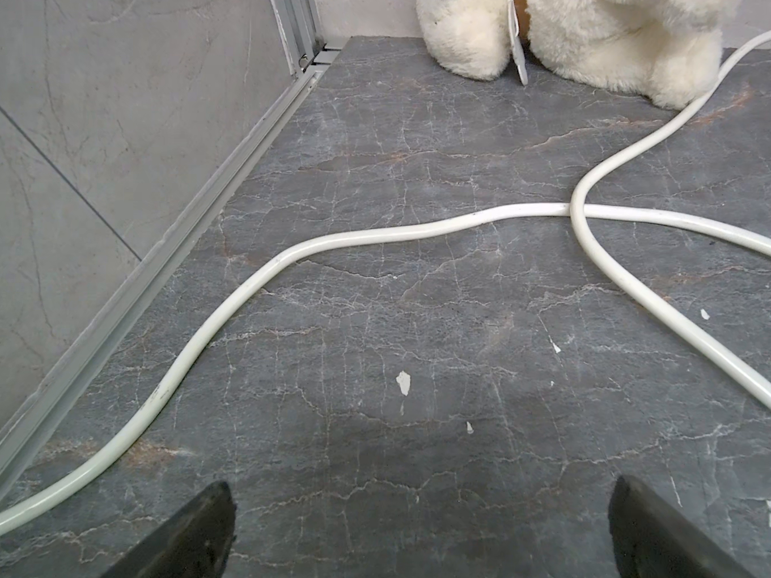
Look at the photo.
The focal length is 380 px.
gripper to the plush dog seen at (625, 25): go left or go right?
Right, no doubt.
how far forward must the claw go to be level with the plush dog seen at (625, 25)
Around 23.9 centimetres forward.
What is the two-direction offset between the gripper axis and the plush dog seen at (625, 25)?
Move the gripper 13.6 centimetres right and 12.1 centimetres up.
